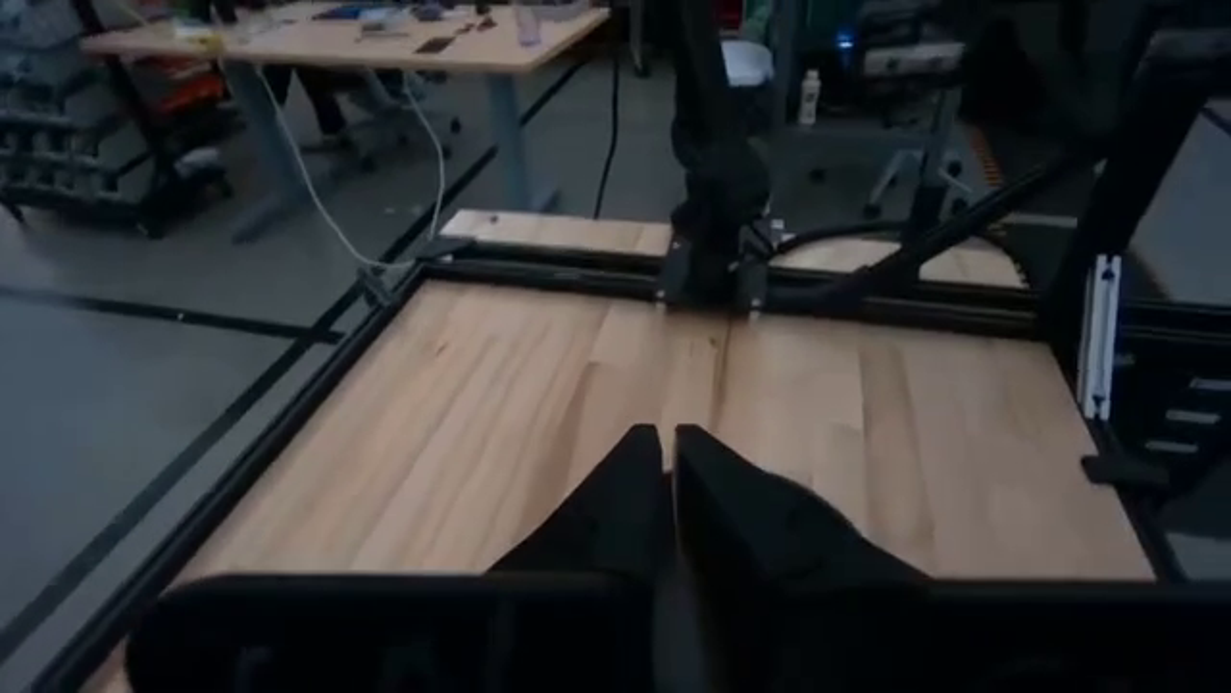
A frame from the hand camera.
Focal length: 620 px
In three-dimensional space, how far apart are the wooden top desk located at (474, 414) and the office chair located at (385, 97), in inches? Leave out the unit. 131.7
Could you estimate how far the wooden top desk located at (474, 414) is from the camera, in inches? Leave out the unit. 24.4
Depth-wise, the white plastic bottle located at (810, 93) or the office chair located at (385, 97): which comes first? white plastic bottle
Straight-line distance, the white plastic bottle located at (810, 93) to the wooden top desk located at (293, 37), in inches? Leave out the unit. 83.2
